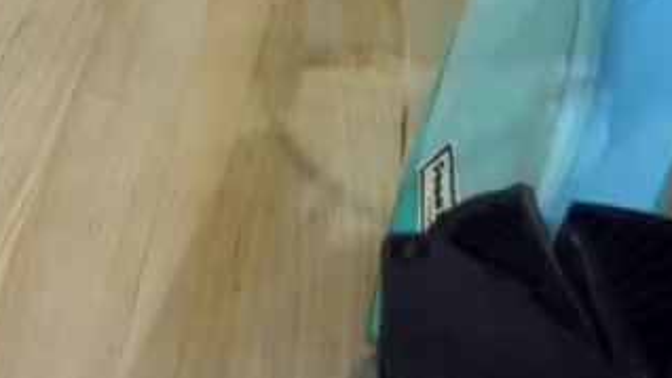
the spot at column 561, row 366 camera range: 4in
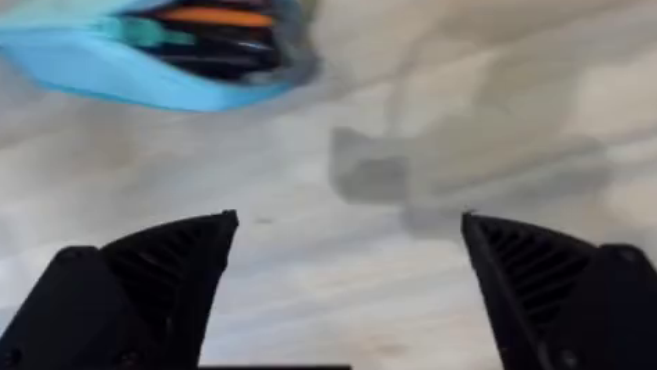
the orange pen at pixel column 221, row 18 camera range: 14in
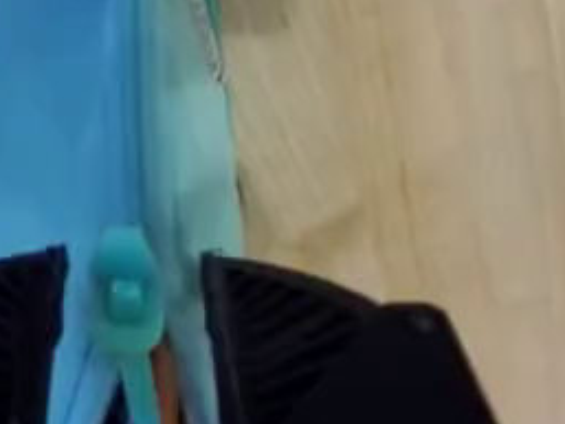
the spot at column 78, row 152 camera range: 9in
